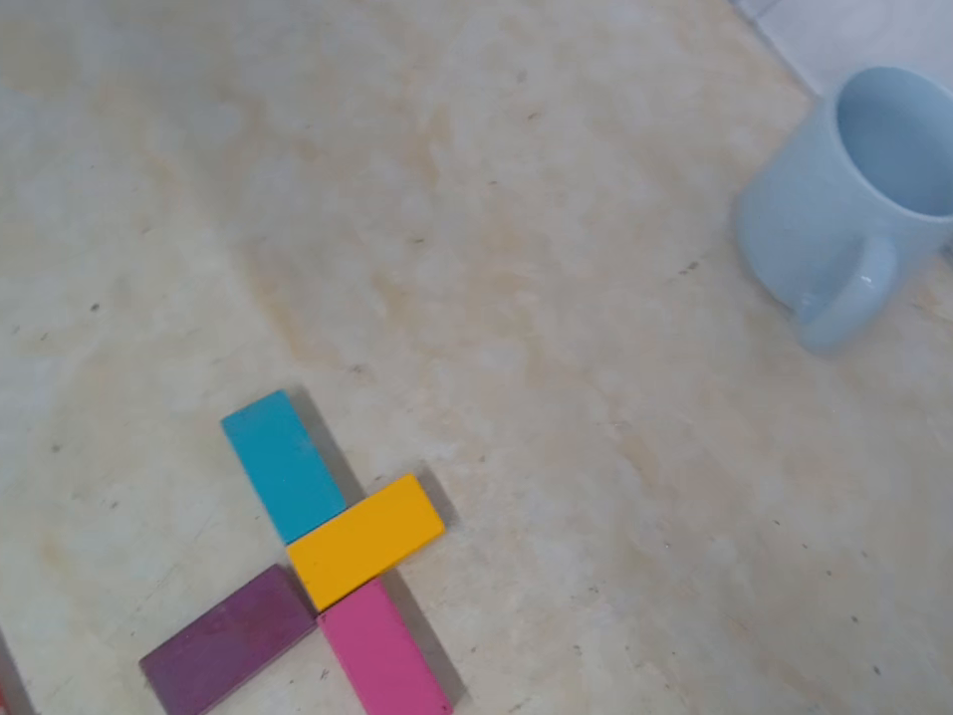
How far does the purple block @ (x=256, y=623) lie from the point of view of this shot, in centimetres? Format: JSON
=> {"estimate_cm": 26}
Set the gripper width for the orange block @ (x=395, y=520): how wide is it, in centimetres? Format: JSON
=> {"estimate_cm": 3}
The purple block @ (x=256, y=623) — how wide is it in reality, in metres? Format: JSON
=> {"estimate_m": 0.03}
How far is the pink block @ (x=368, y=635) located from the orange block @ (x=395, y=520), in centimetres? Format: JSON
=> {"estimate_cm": 4}
